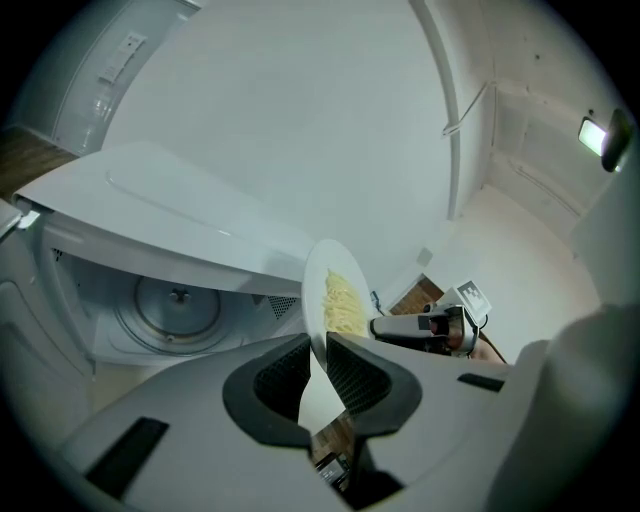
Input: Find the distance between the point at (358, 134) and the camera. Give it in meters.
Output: Around 0.462 meters.
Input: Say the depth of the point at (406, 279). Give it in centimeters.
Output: The camera is 175.2 centimeters from the point at (406, 279).
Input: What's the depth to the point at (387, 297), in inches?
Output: Depth: 71.1 inches.
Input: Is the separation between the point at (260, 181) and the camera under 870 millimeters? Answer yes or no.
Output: Yes
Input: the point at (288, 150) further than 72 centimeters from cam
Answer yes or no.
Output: No
